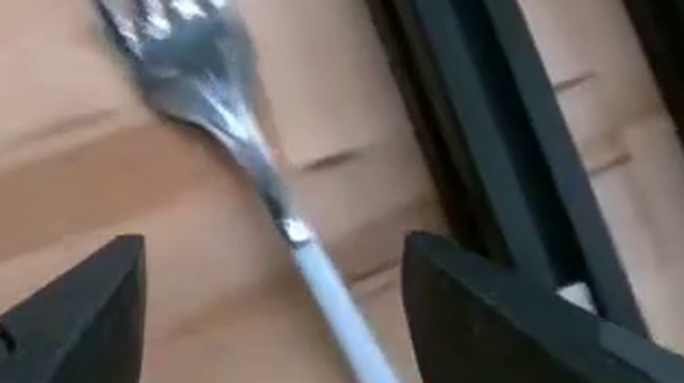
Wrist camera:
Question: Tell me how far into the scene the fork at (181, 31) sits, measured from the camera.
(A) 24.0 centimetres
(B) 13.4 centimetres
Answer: (B)

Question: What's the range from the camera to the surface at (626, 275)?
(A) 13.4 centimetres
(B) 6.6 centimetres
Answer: (A)

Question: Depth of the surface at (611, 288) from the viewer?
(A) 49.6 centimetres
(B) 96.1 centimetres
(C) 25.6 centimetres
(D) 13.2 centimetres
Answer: (D)

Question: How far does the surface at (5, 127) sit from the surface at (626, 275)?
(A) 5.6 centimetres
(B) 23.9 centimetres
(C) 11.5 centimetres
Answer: (C)

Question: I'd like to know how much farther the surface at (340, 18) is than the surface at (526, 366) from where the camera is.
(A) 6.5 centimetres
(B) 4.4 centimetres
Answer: (A)

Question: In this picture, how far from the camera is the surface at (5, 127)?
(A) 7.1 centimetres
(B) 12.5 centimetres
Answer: (B)

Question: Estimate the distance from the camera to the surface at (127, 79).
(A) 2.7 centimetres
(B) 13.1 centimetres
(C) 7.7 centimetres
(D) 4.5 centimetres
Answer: (B)

